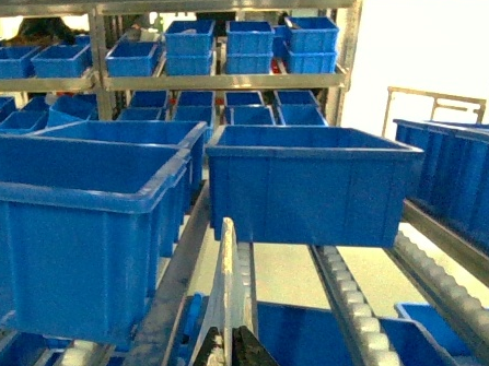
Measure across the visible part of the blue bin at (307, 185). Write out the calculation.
Physical size: about 33.1 cm
Edge pixels: (210, 181), (405, 190)
Size in the image = sqrt((405 - 210)^2 + (190 - 181)^2) = 195 px
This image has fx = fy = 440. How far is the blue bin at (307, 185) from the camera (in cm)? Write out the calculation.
Depth = focal length * physical size / size in the image = 440 * 33.1 / 195 = 74.7 cm
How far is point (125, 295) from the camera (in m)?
0.441
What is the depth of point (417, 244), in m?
0.829
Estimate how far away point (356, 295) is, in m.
0.608
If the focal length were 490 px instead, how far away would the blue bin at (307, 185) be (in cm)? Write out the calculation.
Depth = focal length * physical size / size in the image = 490 * 33.1 / 195 = 83.2 cm
